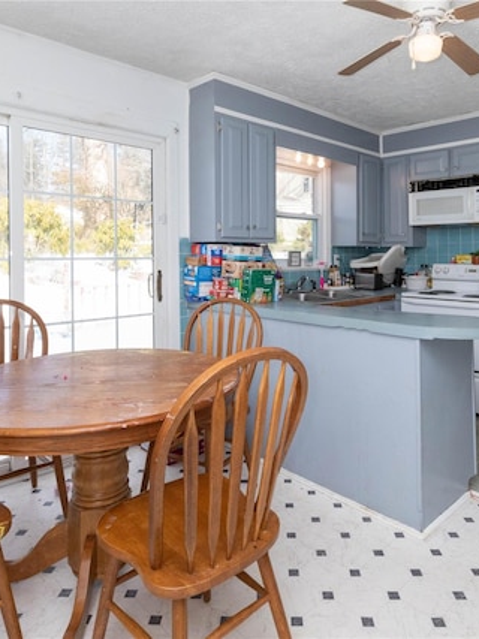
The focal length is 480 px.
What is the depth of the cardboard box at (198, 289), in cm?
316.0
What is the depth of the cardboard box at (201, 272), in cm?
318.4
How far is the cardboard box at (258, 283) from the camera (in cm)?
307.4
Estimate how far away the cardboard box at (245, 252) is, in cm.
333.6
